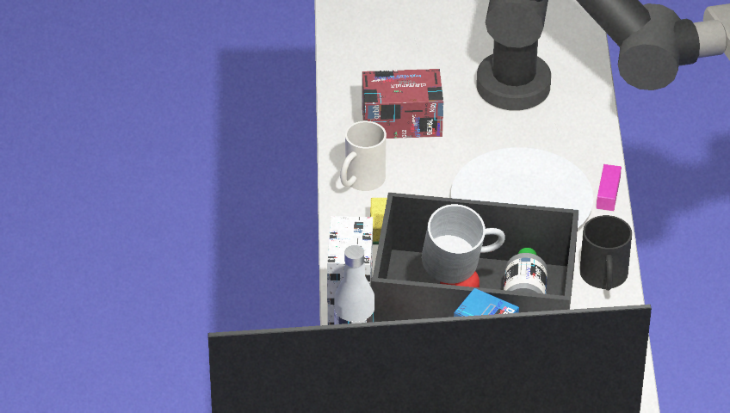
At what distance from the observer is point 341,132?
4.485 m

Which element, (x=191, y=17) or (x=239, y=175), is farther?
(x=191, y=17)

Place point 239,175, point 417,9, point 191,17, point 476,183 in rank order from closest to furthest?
point 476,183
point 417,9
point 239,175
point 191,17

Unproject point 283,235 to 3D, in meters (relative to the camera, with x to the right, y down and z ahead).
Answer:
(-0.162, 0.057, 5.327)

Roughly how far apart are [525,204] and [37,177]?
1.435 m

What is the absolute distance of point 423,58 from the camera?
462.6 centimetres

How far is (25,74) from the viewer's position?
18.641 feet

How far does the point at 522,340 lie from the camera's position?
11.594 feet

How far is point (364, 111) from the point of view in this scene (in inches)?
174.82

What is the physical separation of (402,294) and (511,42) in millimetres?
577

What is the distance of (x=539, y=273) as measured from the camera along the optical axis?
4.136 metres

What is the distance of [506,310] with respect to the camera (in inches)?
157.61

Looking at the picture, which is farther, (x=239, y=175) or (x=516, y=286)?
(x=239, y=175)

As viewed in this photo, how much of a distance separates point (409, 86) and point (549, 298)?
574 millimetres

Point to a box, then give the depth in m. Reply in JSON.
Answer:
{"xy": [404, 101], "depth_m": 4.421}

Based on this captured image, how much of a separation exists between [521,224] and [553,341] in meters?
0.677

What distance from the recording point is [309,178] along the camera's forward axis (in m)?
5.448

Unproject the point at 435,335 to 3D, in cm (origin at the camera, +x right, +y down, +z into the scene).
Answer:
(9.2, 16.9, 351.1)
